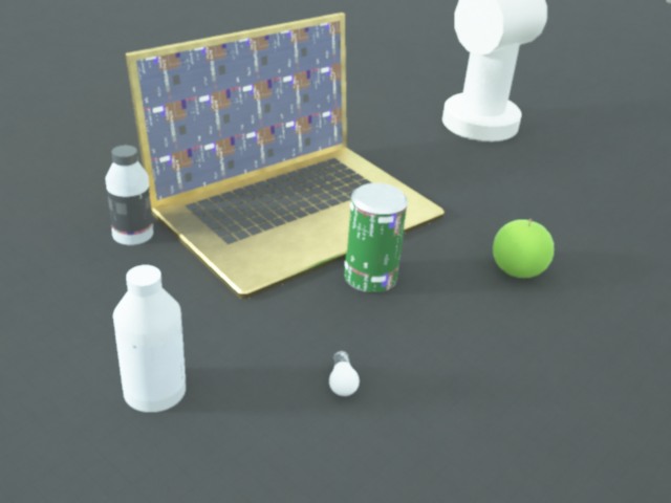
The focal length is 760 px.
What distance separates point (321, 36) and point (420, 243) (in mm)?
341

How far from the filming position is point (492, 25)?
119.1cm

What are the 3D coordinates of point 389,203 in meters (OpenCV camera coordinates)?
(0.062, -0.055, 0.877)

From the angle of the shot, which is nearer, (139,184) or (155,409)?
(155,409)

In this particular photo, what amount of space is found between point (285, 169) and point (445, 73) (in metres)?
0.541

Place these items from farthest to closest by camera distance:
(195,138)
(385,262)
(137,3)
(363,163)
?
1. (137,3)
2. (363,163)
3. (195,138)
4. (385,262)

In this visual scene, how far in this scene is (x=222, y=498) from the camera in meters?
0.681

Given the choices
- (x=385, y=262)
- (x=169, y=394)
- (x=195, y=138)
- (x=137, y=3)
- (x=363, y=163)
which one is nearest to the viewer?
(x=169, y=394)

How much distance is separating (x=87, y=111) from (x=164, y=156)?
13.79 inches

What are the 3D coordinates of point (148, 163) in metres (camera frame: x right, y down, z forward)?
(-0.248, -0.116, 1.012)

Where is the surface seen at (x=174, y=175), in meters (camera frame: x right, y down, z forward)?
(-0.220, -0.104, 1.043)

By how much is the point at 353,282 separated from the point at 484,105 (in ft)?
1.669

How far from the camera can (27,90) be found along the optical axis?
134.6 cm

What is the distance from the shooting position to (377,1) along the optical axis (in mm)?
1902

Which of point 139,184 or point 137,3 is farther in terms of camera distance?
point 137,3

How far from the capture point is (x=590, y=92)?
4.948ft

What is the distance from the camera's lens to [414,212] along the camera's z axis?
107.5 cm

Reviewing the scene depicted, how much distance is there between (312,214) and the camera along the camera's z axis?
105.4cm

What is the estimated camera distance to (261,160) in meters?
1.127

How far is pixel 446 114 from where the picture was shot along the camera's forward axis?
132.6 cm

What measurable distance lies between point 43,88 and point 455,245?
80.6 centimetres

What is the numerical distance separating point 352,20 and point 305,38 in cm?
72.0
